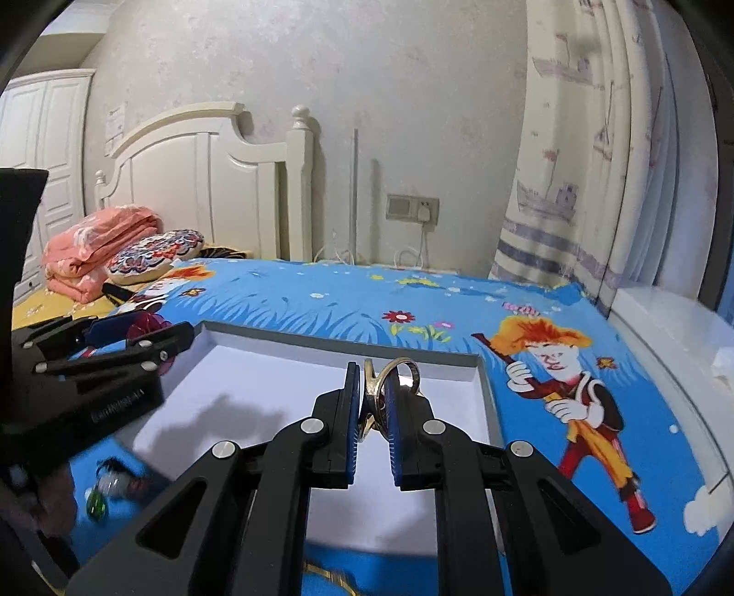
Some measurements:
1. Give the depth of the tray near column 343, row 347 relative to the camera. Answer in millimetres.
Maybe 255 millimetres.
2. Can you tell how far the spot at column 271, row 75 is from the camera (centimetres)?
Its depth is about 75.2 centimetres.
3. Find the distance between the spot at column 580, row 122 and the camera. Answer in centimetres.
Somewhere near 41.2 centimetres.
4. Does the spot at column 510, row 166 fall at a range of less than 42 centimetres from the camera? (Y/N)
N.
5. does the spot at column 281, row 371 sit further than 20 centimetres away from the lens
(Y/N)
Y.
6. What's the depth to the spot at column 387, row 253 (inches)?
The depth is 38.6 inches.
